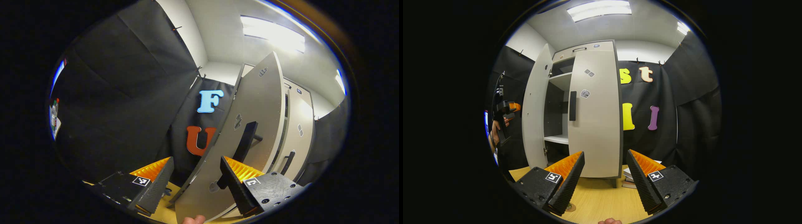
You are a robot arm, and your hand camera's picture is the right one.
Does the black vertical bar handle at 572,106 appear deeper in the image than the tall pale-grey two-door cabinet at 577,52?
No
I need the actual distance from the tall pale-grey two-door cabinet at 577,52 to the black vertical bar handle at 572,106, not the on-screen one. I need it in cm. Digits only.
39
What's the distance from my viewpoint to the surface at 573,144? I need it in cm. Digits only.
41
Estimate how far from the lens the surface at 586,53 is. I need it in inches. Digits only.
19
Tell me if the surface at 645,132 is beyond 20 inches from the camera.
Yes
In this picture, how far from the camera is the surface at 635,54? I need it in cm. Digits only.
122
